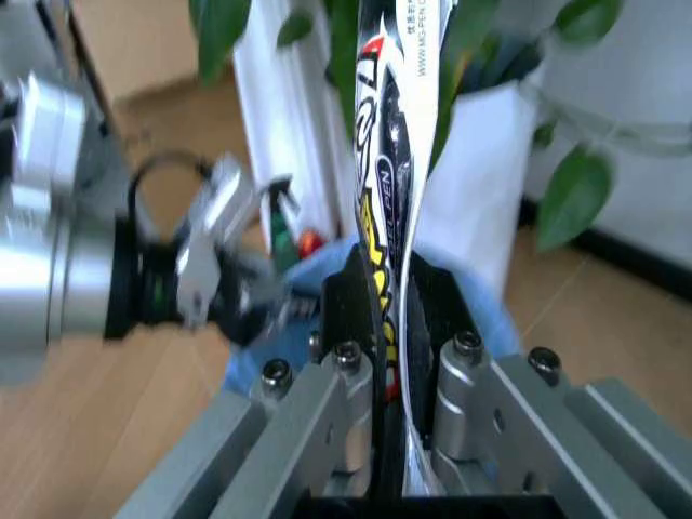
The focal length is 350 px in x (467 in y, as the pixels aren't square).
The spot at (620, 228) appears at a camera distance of 803 mm.
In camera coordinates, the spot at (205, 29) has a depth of 371 mm.
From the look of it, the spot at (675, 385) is 616 mm from the camera.
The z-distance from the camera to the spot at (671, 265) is 741 mm.
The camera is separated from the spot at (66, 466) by 709 mm.
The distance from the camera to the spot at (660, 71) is 658 mm.
